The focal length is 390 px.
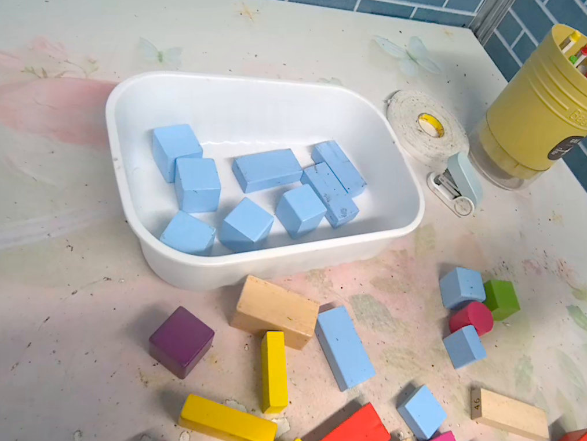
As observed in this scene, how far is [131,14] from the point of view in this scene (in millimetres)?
459

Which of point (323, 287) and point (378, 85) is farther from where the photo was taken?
point (378, 85)

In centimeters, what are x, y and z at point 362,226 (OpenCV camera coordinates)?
(7.3, 0.8, 39.2)

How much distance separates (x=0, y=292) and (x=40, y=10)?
26.9 cm

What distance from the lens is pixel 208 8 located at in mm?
506

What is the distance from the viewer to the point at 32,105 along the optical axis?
14.18 inches

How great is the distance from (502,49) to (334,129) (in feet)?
1.780

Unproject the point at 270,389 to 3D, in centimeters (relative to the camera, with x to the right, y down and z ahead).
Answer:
(-1.4, 10.8, 26.0)

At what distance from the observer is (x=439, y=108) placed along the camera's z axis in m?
0.542

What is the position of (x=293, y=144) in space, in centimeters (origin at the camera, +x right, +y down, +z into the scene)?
(0.4, -7.1, 42.0)

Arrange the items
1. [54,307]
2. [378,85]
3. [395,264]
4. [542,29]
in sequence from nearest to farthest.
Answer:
[54,307], [395,264], [378,85], [542,29]

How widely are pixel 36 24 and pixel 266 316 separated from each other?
0.335 metres

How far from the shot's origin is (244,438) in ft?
0.780

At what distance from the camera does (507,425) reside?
303mm

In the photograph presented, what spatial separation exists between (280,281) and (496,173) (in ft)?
1.110

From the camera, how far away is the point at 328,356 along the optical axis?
0.303 meters

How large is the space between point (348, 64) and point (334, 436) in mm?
437

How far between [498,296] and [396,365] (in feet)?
0.419

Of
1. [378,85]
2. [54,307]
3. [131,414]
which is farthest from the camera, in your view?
[378,85]

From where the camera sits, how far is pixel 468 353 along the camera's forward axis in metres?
0.321

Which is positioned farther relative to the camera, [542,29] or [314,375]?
[542,29]

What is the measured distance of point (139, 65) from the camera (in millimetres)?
423

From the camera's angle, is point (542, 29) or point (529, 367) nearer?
point (529, 367)
